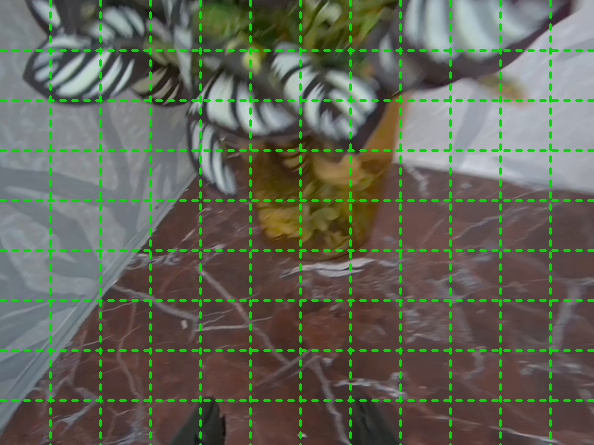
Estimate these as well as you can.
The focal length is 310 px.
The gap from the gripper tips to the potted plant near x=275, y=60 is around 0.14 meters.
